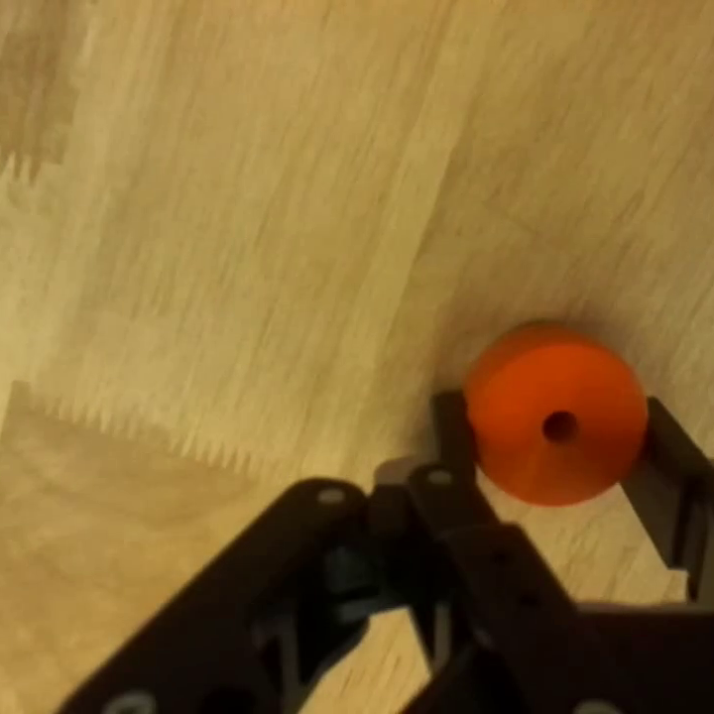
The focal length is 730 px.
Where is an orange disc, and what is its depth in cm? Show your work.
Location: (535, 382)
Endpoints: (538, 321), (577, 502)
Size in the image = sqrt((577 - 538)**2 + (502 - 321)**2) = 185 px
Real size ~ 4.0 cm
Depth = focal length * real size / size in the image = 730 * 4.0 / 185 = 15.8 cm
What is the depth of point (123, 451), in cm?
17.0
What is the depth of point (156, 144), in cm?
15.4
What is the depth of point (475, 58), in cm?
15.2
